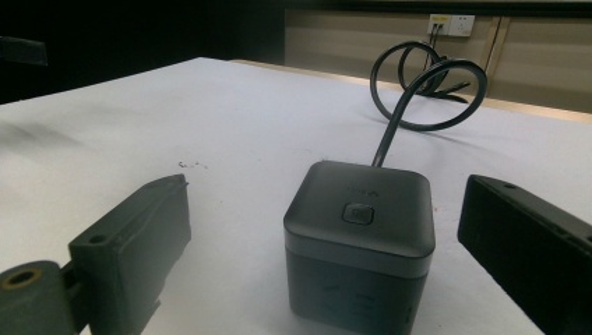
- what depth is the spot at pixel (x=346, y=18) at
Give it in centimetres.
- Approx. 152.2 cm
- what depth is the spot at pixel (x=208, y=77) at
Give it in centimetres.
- Approx. 52.7 cm
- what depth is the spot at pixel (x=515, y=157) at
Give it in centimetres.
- Approx. 27.3 cm
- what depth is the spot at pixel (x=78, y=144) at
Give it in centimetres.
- Approx. 31.9 cm
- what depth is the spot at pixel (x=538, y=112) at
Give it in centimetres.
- Approx. 40.7 cm
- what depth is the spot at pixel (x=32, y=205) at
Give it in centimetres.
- Approx. 23.1 cm
